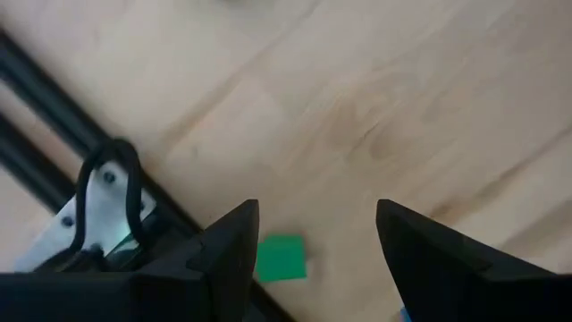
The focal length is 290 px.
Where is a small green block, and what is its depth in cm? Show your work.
Position in the image: (281, 258)
Endpoints: (279, 234), (282, 280)
Size in the image = sqrt((282 - 279)**2 + (280 - 234)**2) = 46 px
Physical size ~ 3.5 cm
Distance from the camera = focal length * physical size / size in the image = 290 * 3.5 / 46 = 22.1 cm
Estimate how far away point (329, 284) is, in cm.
24.9
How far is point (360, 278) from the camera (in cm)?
24.6
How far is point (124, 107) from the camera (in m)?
0.23
